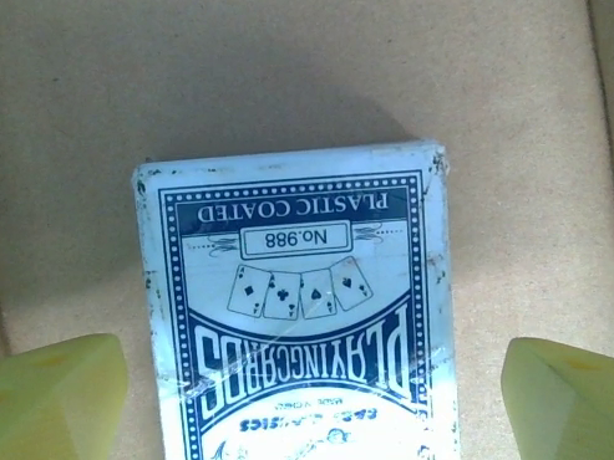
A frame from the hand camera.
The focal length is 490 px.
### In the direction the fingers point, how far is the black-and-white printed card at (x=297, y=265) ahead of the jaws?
About 0.015 meters, forward only.

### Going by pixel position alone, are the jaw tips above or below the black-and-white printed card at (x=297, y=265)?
The jaw tips appear below the black-and-white printed card at (x=297, y=265) in the photo.

